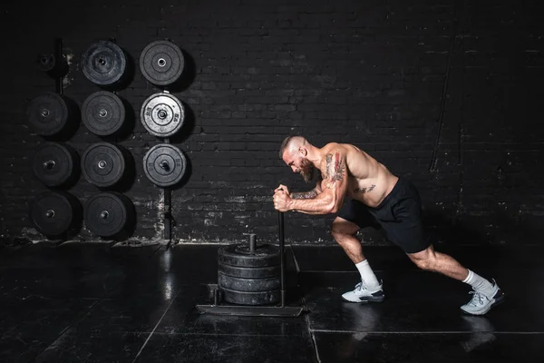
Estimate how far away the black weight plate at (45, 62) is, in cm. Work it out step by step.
Edge pixels: (36, 61), (55, 61)
True size ≈ 21.0 cm
Size in pixels = 55 - 36 = 19 px
Focal length ≈ 390 px
Distance from the camera = focal length * true size / size in pixels = 390 * 21.0 / 19 = 431.1 cm
